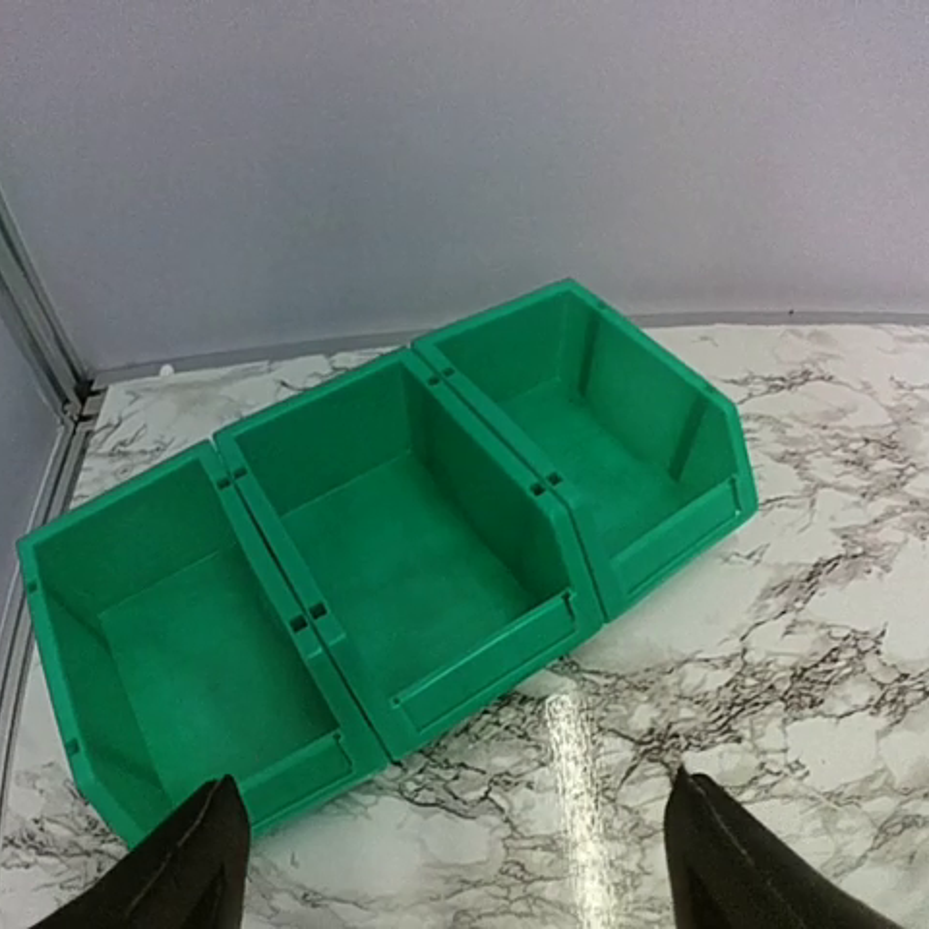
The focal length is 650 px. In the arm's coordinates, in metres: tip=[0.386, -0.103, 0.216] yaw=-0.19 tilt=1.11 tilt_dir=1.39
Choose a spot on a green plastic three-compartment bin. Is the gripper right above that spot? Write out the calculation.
Green plastic three-compartment bin: at (310, 591)
Where the gripper would land: (466, 888)
Error right in the image ~ -0.064 m
Error up in the image ~ 0.115 m
Image right, in the arm's axes = (cos(yaw), sin(yaw)) = (cos(-0.19), sin(-0.19)) = (0.982, -0.189)
Image up, in the arm's axes = (-sin(yaw), cos(yaw)) = (0.189, 0.982)
Move = error right * image right + error up * image up = -0.064 * (0.982, -0.189) + 0.115 * (0.189, 0.982) = (-0.041, 0.125) m
Goal = tip + move = (0.386, -0.103) + (-0.041, 0.125) = (0.345, 0.022) m
Distance to move = sqrt((-0.041)**2 + 0.125**2) = 0.132 m
Lined up (within 0.02 m)? 0.132 >= 0.02, so no
